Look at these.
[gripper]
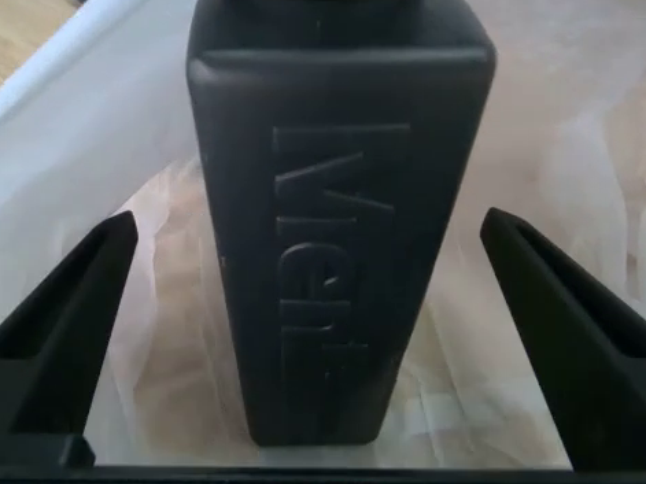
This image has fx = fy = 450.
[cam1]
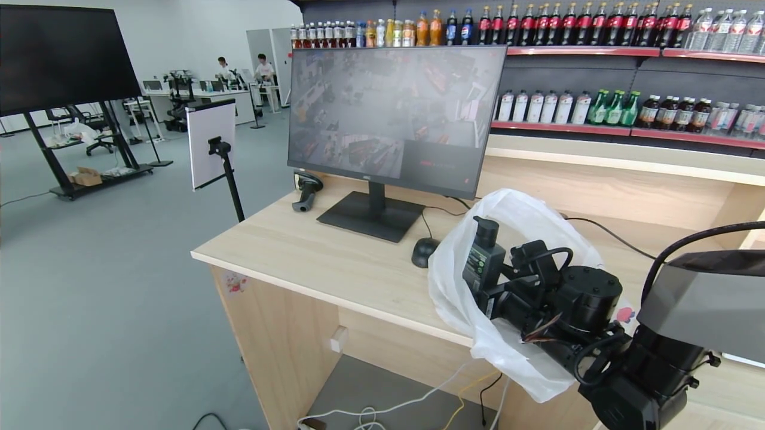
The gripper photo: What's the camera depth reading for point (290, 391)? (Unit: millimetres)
90 mm.

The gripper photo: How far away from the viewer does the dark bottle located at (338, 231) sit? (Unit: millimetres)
Looks like 63 mm.

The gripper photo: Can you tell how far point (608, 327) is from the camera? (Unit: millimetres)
Point (608, 327) sits about 89 mm away.

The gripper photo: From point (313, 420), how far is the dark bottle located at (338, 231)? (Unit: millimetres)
54 mm

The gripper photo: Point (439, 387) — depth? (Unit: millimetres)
Depth: 119 mm.

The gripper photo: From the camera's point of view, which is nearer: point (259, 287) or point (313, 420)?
Point (259, 287) is the nearer one.

